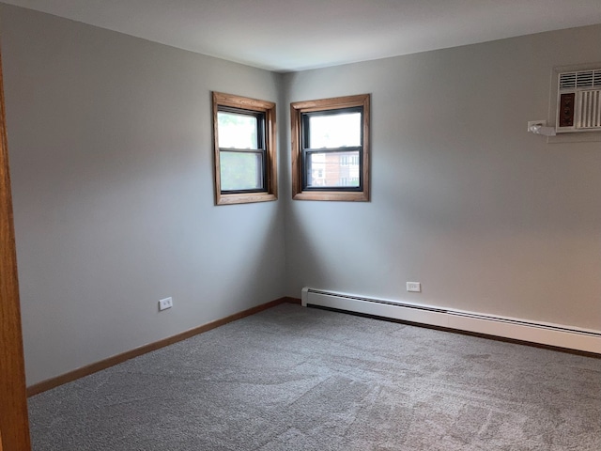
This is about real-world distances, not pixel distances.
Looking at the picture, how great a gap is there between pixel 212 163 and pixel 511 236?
2721mm

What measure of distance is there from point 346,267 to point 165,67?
2570 mm

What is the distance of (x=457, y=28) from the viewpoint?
11.9 feet

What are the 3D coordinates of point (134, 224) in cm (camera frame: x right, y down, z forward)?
(-132, -1, 380)

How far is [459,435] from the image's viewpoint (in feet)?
8.61

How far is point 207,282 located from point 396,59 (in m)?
2.74

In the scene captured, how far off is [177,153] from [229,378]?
194 cm

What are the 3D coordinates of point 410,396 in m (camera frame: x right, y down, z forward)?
(0.71, 1.11, 3.08)

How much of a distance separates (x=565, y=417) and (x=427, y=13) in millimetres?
2697

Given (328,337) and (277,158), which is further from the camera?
(277,158)

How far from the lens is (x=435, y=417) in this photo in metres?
2.81

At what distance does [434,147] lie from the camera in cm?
434

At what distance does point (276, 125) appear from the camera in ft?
17.0

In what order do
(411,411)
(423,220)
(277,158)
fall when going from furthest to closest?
(277,158) > (423,220) > (411,411)

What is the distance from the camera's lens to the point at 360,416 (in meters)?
2.84

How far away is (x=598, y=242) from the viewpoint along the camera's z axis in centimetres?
366

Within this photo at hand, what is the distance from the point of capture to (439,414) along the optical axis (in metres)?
2.84

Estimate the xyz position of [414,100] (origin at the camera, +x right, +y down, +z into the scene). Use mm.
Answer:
(1052, -1156, 4406)

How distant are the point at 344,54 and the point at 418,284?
225cm

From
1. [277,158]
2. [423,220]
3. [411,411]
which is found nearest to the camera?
[411,411]

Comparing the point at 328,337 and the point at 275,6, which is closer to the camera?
the point at 275,6

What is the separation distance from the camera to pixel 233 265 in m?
4.77
